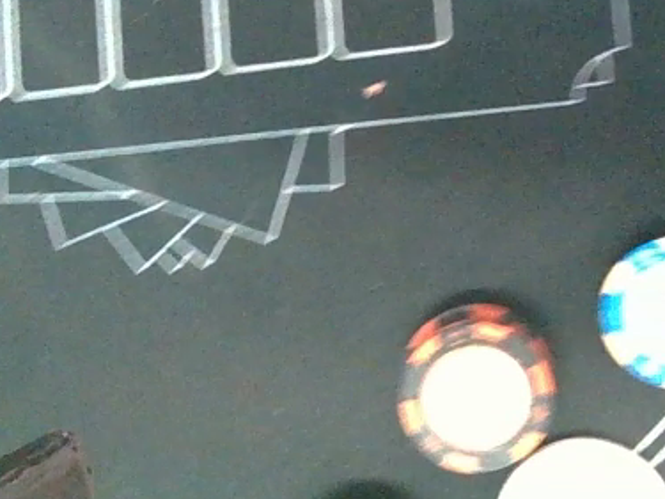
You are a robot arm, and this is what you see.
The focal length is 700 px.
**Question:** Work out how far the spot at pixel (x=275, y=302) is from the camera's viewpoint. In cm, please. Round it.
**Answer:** 21 centimetres

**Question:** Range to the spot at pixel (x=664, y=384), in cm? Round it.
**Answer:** 18 centimetres

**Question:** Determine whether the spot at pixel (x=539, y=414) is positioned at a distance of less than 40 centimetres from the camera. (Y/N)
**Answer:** Y

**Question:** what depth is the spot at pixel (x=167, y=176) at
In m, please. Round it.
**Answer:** 0.22 metres

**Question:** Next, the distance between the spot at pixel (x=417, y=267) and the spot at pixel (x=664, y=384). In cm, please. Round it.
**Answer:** 7 centimetres

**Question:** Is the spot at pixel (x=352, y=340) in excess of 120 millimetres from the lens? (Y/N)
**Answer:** Y

